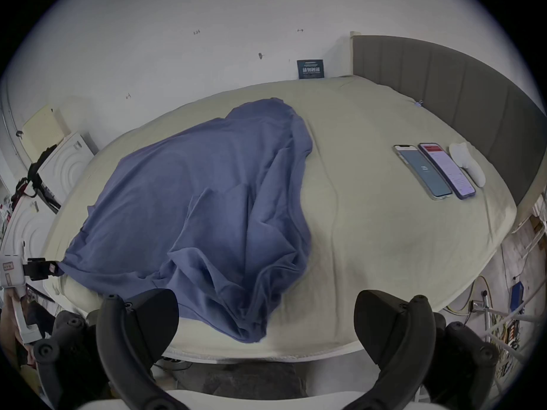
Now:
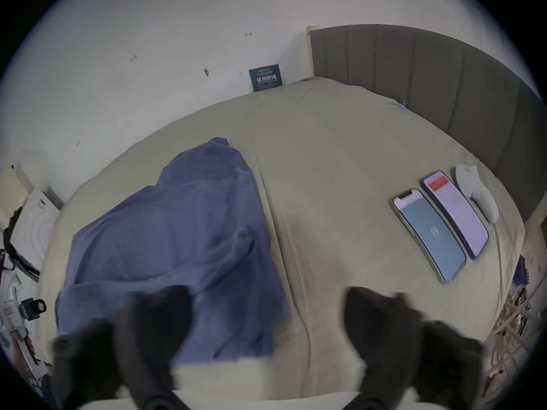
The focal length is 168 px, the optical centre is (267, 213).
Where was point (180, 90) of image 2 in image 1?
[234, 67]
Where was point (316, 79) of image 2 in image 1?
[354, 77]
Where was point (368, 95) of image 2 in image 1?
[393, 93]
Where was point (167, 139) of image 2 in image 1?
[224, 100]
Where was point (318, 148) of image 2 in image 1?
[347, 114]
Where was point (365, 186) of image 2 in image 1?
[376, 136]
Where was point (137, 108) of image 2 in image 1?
[193, 74]
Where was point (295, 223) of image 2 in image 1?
[329, 143]
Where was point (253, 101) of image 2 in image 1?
[299, 84]
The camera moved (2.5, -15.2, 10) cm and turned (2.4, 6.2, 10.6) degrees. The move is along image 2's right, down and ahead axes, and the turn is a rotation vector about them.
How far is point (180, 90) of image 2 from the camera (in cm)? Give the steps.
Match in image 1: (234, 67)
Lens distortion: too large to triangulate
Depth by eye ≈ 67.0 cm
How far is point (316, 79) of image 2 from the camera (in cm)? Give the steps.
Match in image 1: (354, 77)
Lens distortion: too large to triangulate
Depth by eye ≈ 64.5 cm
